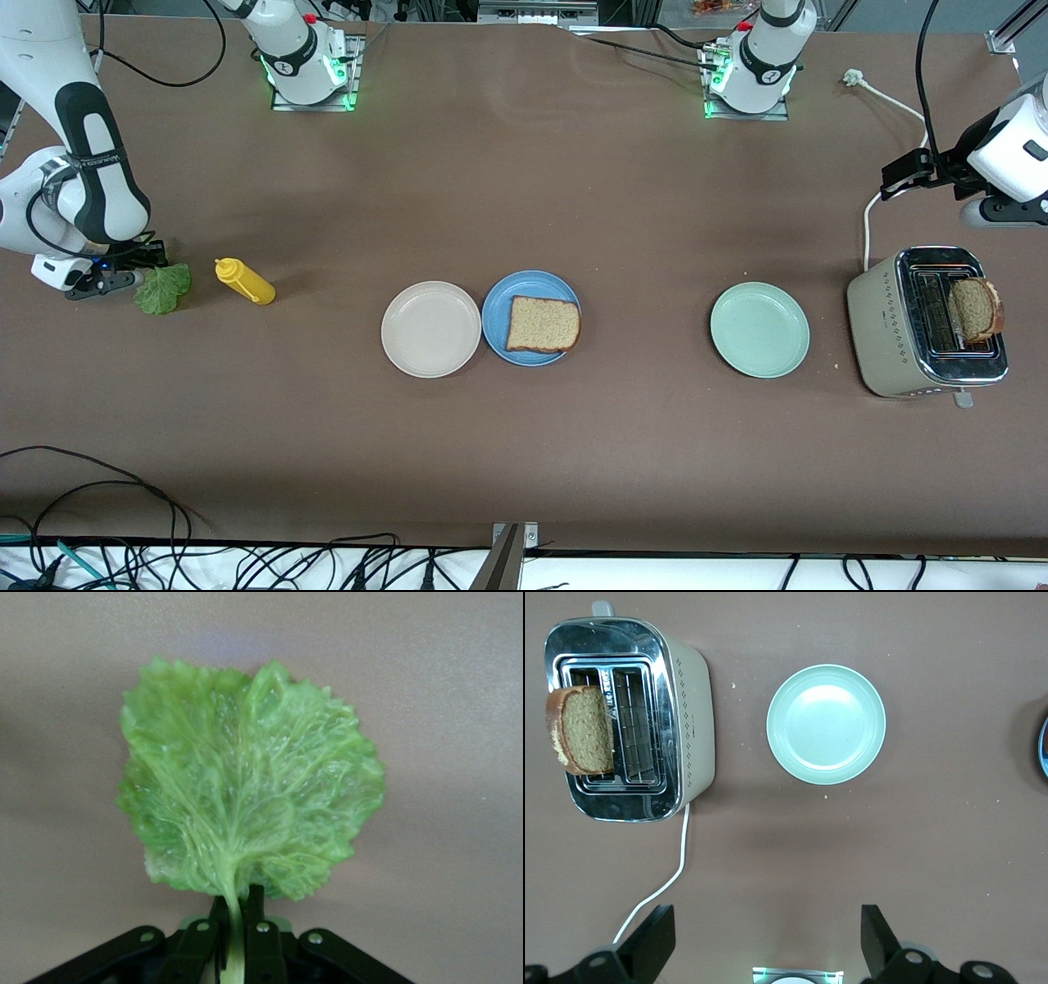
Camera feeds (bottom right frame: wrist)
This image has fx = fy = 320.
The toaster at (684, 714): nearer than 15 centimetres to the end effector's fingertips?
Options: No | Yes
No

